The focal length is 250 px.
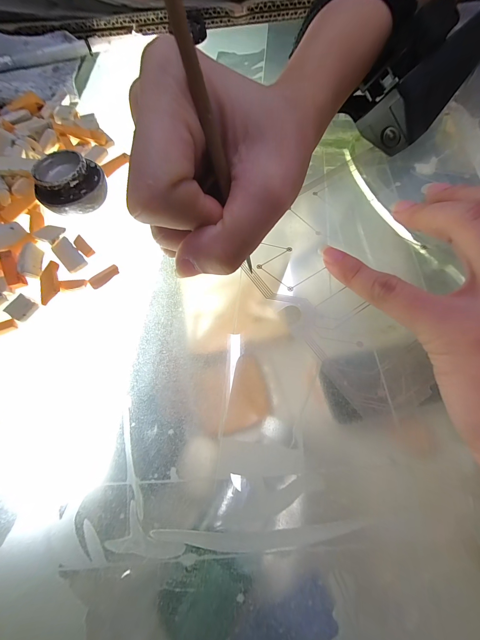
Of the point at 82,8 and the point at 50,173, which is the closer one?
the point at 50,173

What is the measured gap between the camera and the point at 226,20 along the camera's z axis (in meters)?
0.234

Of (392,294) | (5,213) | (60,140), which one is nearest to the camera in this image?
(392,294)

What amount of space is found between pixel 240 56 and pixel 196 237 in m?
0.241

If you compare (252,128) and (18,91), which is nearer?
(252,128)

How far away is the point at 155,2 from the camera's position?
22.6cm

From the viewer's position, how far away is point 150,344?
11.5cm

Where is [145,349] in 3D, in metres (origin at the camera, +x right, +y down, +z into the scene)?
(-0.044, 0.014, 0.114)

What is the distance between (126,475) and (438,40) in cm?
24.1

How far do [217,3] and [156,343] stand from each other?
1.062 ft

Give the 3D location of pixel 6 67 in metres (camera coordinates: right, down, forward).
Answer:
(-0.199, -0.216, 0.210)

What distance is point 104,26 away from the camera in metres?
0.234

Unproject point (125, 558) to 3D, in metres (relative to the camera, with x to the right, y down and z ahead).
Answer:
(-0.038, 0.079, 0.082)

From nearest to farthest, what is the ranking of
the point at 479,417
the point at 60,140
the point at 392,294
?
the point at 479,417, the point at 392,294, the point at 60,140

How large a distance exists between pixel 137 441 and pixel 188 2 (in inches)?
14.31

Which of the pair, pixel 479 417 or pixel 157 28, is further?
pixel 157 28

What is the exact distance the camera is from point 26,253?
12.7 cm

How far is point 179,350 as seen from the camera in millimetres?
113

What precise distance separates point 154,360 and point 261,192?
3.22 inches

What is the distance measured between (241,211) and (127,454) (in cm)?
10.0

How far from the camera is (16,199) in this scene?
5.58 inches

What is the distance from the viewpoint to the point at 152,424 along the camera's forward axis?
0.100m

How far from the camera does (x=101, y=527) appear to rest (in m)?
0.085
